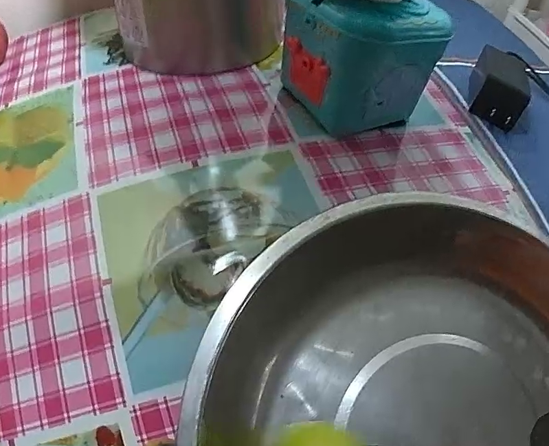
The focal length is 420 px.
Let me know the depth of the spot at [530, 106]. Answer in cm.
32.4cm

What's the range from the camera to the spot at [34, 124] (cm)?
25.8cm

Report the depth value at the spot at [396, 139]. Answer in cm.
26.9cm

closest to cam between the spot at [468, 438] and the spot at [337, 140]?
the spot at [468, 438]

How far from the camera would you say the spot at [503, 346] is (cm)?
19.0cm

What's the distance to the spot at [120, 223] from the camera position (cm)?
21.5cm

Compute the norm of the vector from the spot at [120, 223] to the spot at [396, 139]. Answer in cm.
17.7cm

